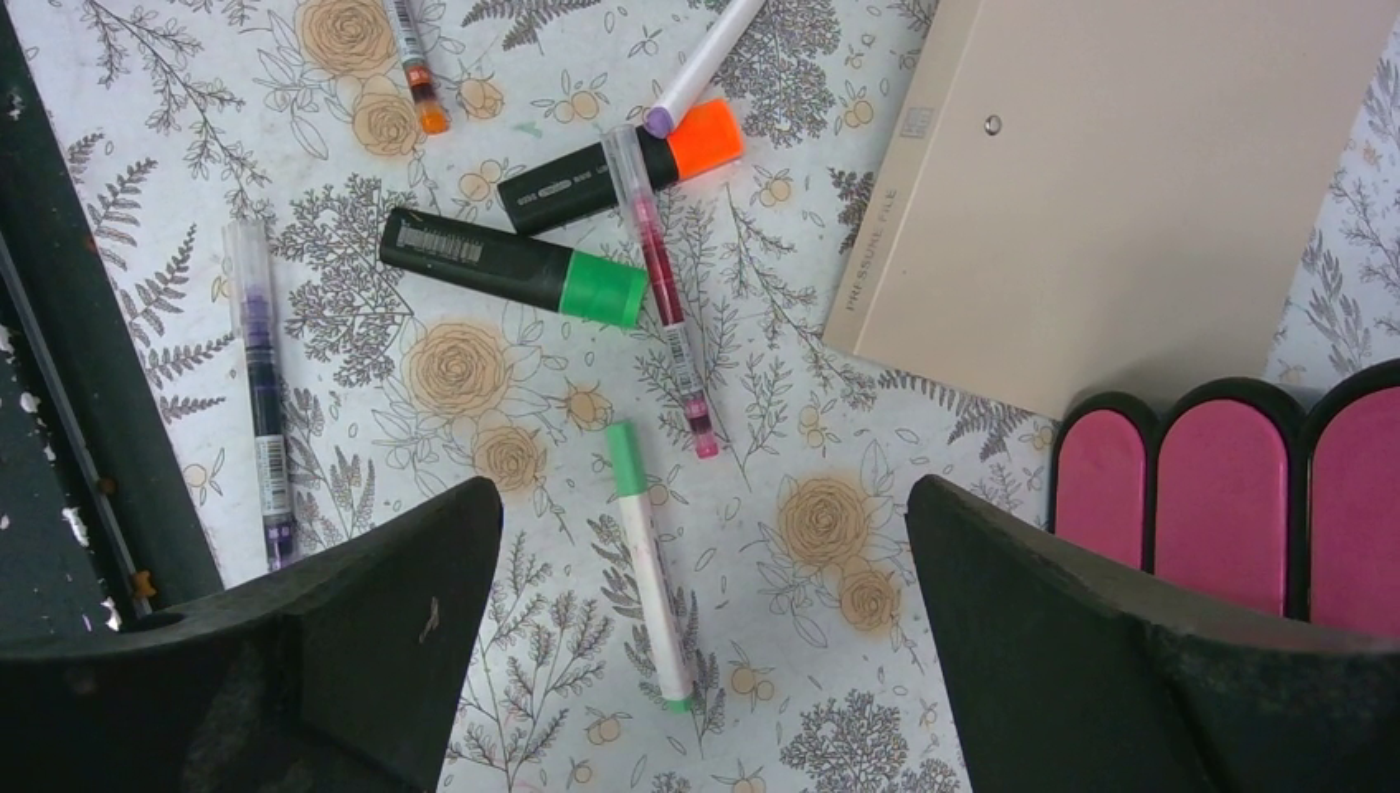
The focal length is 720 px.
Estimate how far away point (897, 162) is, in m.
0.304
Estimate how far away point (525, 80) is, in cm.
30.7
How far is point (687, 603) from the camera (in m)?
0.307
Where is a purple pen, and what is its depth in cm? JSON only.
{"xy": [245, 238], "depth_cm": 27.1}
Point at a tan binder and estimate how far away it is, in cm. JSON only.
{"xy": [1072, 265], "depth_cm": 32.7}
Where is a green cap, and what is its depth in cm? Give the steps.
Location: (605, 284)
Edge pixels: (565, 281), (640, 301)
Size in the image = sqrt((640 - 565)^2 + (301 - 281)^2) = 78 px
Physical size: about 3.1 cm
Distance from the camera = focal length * physical size / size in the image = 720 * 3.1 / 78 = 28.6 cm
